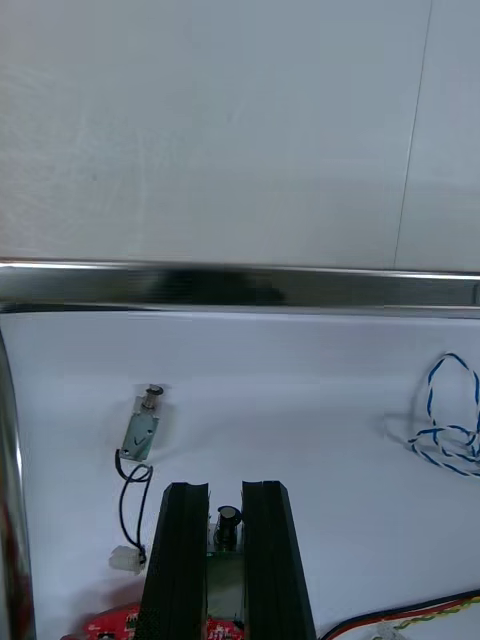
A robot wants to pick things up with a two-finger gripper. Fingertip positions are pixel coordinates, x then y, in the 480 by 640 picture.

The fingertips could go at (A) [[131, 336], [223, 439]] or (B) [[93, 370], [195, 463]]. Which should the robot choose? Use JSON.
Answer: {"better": "B", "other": "slips"}

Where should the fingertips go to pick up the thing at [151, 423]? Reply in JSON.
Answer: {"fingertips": [[101, 406], [186, 430]]}

